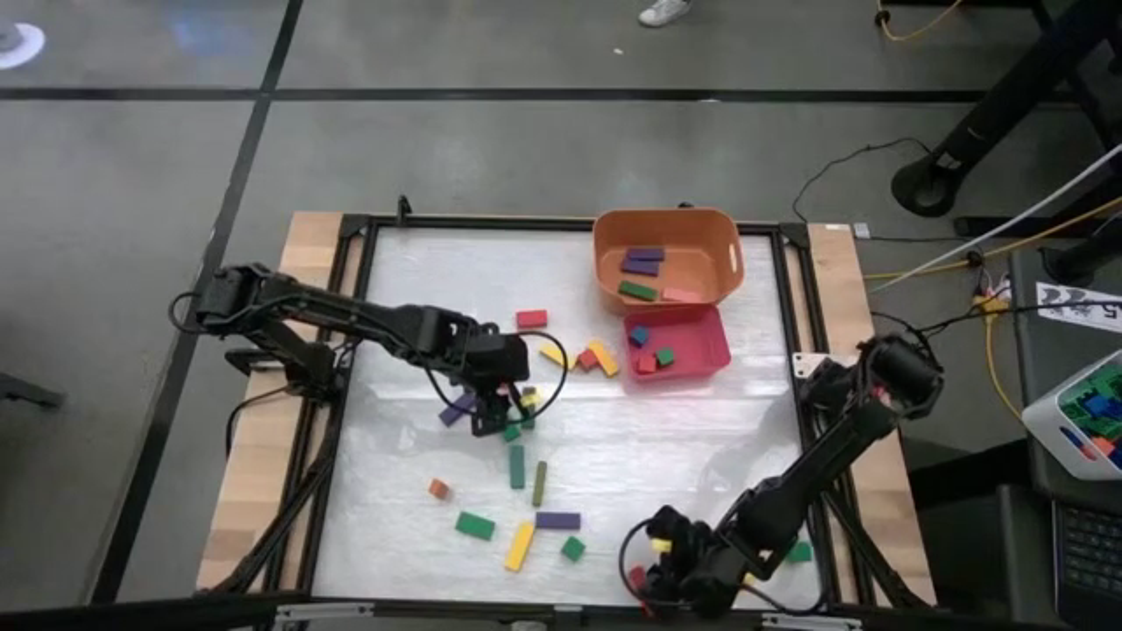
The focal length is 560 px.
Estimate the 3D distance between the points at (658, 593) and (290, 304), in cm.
59.6
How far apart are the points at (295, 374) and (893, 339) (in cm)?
85.8
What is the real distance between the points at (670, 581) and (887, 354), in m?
0.413
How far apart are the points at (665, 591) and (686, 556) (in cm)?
5.5
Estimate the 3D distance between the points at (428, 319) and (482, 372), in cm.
10.3
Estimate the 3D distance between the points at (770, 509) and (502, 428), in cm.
37.9
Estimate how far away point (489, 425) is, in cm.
82.8
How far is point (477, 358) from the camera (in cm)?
74.9
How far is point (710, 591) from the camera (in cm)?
66.3
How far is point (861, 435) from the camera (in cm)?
63.8
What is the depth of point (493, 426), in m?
0.824
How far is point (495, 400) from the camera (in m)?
0.855
